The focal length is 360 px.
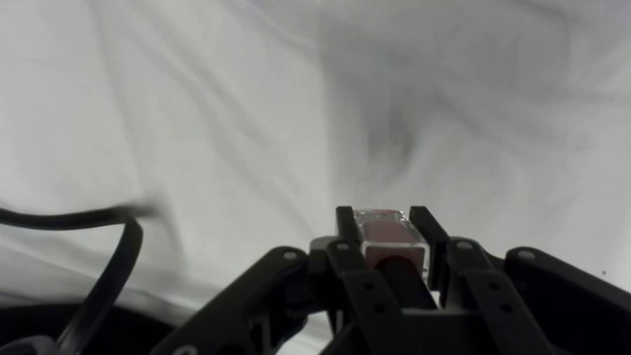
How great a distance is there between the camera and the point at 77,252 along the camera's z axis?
301 millimetres

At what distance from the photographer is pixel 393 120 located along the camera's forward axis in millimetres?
238

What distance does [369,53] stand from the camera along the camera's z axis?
221mm

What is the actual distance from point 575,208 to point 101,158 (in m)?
0.342

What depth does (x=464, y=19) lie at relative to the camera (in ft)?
0.685

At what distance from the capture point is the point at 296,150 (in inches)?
9.97

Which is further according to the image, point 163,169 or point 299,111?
point 163,169

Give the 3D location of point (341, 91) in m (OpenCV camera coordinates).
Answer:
(0.016, -0.057, 0.233)

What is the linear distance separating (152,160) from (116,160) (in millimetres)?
28

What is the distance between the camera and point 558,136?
23.3 centimetres

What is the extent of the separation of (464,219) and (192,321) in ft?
0.731

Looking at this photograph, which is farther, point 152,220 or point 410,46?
point 152,220

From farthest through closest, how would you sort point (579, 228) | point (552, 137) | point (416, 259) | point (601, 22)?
point (579, 228) → point (552, 137) → point (601, 22) → point (416, 259)

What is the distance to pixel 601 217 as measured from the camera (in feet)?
0.833

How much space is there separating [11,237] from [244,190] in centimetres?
20.6

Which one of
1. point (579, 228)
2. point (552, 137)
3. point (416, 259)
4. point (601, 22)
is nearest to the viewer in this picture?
point (416, 259)

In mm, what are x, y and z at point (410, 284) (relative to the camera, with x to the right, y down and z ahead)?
(31, 34, 119)

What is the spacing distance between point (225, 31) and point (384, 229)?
15.8 centimetres

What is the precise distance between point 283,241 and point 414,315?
0.653ft

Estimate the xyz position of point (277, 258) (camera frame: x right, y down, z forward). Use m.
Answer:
(-0.013, 0.025, 0.117)

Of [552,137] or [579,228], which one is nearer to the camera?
[552,137]

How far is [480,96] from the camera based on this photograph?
8.92 inches

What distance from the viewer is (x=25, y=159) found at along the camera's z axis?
0.274m
